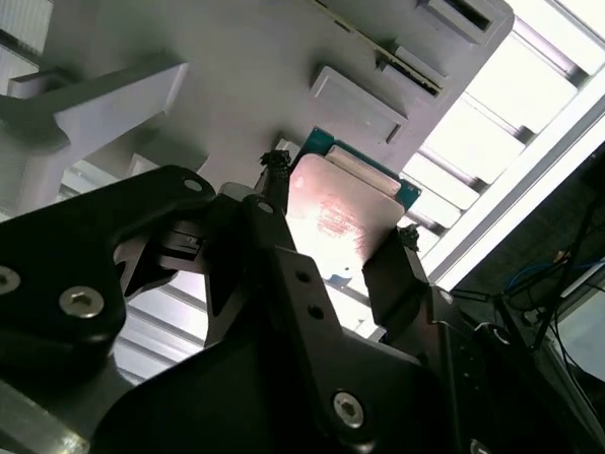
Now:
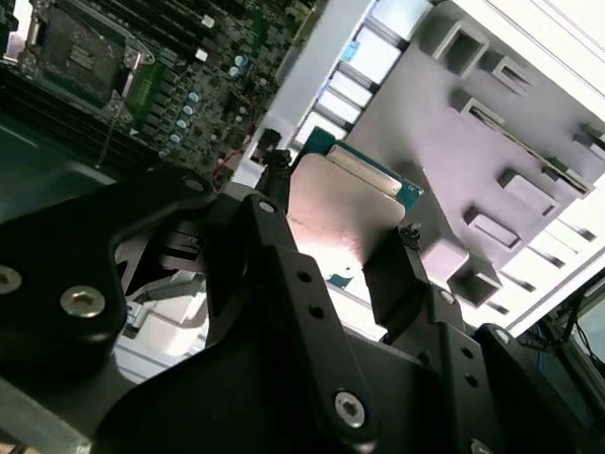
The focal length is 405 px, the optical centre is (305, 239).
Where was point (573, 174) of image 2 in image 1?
[411, 55]
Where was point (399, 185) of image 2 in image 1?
moved
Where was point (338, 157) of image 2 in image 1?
moved
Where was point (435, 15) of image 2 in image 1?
out of view
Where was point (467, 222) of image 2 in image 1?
hidden
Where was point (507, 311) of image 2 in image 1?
hidden
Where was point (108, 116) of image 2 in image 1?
out of view
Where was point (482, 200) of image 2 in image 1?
[293, 118]
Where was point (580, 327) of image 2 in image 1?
[560, 332]
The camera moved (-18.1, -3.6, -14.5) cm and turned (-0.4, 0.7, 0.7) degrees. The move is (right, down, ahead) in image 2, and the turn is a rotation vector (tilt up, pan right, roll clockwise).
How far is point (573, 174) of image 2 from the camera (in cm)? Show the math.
Match in image 1: (411, 55)
Lens distortion: small
Without the rotation = (411, 55) rotated by (0.4, -0.7, -0.7) degrees = (404, 51)
Parallax in x = 404 − 573 = -169 px
Pixels from centre = 404 − 305 = 99 px
Depth = (focal length × move right − pixels from centre × move ahead) / parallax = (405 × (-18.1) − 99 × (-14.5)) / (-169) = (-7330.5 − (-1435.5)) / (-169) = -5895 / (-169) = 34.9 cm
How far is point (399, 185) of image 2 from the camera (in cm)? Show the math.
Match in image 1: it moved, so can't triangulate
Estimated depth ≈ 14.0 cm
